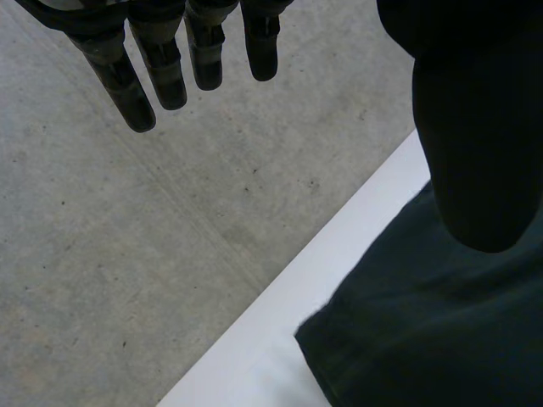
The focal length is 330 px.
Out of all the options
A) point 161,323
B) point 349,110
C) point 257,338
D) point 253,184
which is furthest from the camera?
point 349,110

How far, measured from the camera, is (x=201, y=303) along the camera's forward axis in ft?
1.778

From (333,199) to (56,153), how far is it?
0.479 metres

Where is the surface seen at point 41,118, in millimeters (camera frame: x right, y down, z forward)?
(-345, -132, 495)

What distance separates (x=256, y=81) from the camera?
0.637m

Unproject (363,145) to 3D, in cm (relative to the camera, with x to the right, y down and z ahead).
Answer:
(19.5, -13.0, 71.1)

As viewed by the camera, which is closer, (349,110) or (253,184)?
(253,184)

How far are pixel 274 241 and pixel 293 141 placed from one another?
0.199 meters

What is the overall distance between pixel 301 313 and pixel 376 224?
16.3cm

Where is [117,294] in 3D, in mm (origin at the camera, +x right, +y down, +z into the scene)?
(-233, 133, 499)

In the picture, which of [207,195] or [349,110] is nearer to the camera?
[207,195]

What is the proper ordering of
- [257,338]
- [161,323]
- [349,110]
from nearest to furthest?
1. [257,338]
2. [161,323]
3. [349,110]

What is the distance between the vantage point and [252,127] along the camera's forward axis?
620 mm

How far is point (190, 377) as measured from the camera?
48.8 cm

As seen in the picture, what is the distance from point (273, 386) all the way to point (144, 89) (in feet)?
1.615

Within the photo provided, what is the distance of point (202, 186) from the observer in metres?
0.570

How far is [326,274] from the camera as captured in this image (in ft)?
1.460

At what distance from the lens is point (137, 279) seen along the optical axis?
51.2 cm

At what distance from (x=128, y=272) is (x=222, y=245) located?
0.153m

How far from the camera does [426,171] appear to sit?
49.5 cm

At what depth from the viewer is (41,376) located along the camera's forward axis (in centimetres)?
45.1

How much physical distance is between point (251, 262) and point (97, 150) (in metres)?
0.307
